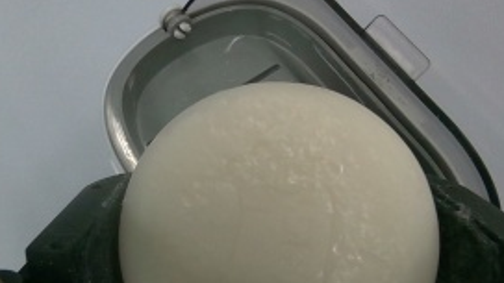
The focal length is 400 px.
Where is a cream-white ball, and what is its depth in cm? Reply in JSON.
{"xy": [278, 232], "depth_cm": 7.4}
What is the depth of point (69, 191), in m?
0.186
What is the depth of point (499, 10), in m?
0.168
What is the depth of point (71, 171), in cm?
18.8
